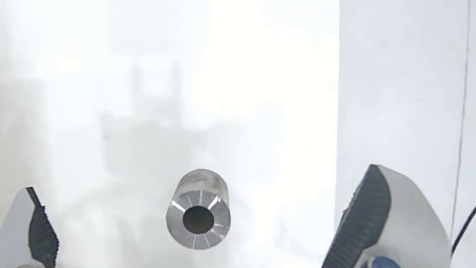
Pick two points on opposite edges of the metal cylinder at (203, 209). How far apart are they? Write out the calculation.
Actual size ≈ 3.6 cm
Opposite edges: (167, 209), (228, 209)
Size in the image = 228 − 167 = 61 px
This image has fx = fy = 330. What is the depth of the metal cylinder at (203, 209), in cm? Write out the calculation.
Distance = focal length × actual size / size in the image = 330 × 3.6 / 61 = 19.5 cm
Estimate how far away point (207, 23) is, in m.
0.207
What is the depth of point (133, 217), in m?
0.245
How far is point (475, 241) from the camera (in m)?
0.837
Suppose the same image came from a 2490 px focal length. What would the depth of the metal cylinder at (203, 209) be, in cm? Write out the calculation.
Distance = focal length × actual size / size in the image = 2490 × 3.6 / 61 = 147.0 cm
